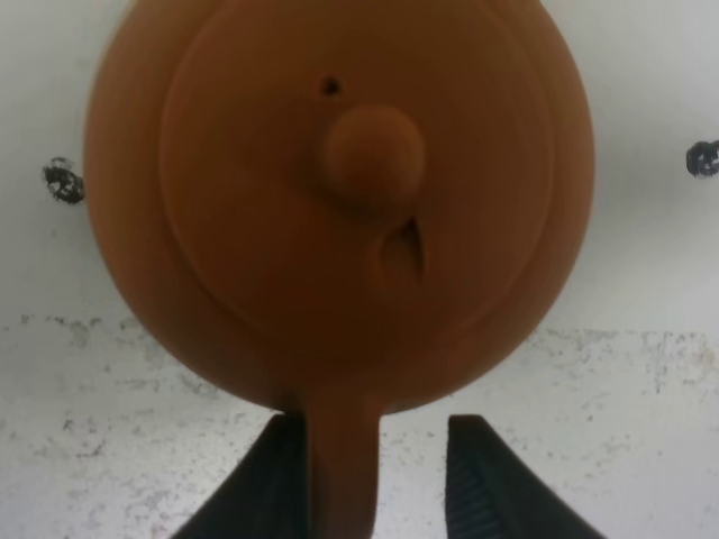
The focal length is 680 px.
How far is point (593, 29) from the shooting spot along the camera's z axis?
0.164m

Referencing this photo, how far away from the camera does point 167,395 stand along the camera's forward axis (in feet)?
0.537

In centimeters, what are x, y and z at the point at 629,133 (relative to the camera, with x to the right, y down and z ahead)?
(6.6, -3.2, 16.7)

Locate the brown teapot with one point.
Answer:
[338,191]

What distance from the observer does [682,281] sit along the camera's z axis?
0.173 meters

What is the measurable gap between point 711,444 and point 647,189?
2.70 inches

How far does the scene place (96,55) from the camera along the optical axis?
0.153 meters

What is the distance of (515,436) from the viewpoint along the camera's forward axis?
0.568 feet

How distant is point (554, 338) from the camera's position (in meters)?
0.172

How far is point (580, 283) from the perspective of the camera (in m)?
0.170

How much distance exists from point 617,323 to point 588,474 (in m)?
0.039

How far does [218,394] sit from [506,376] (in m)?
0.071

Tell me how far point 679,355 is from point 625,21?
0.274 ft

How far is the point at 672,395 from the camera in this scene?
0.176 m

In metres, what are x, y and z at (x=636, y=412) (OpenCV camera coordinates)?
(0.071, 0.037, 0.176)
